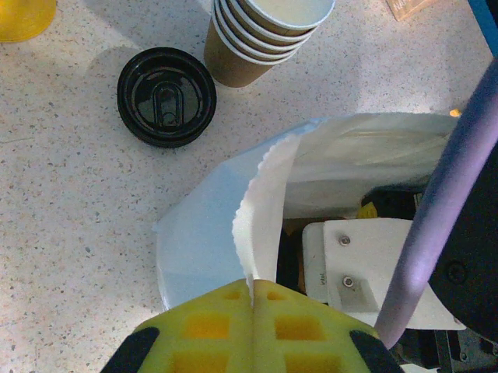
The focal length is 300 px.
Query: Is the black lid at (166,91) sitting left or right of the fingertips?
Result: Left
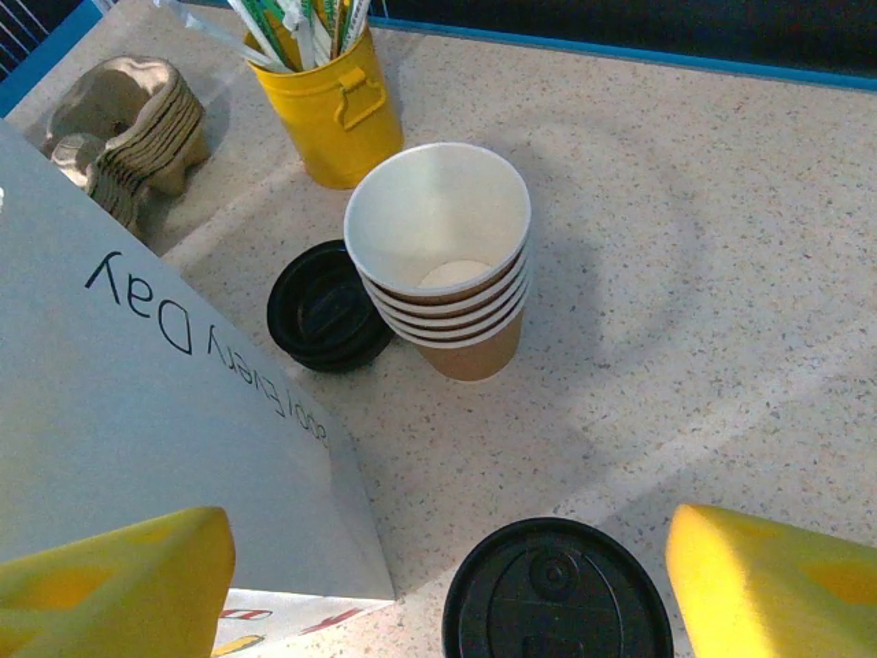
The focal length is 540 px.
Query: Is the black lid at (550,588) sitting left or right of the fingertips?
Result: Right
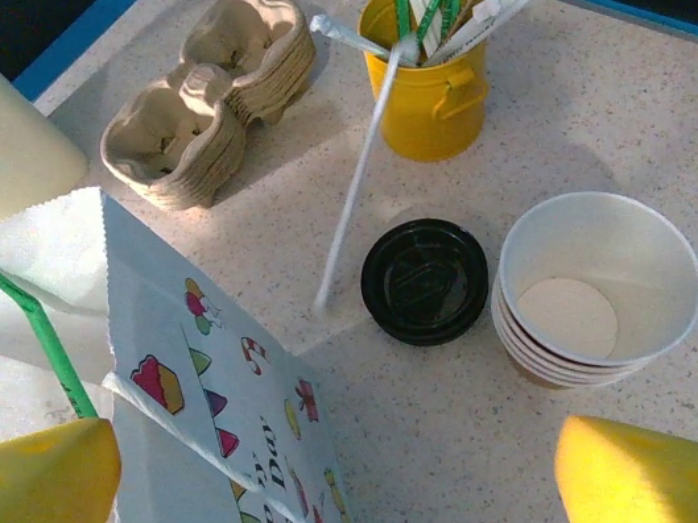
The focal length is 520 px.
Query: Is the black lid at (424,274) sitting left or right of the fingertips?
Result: Right
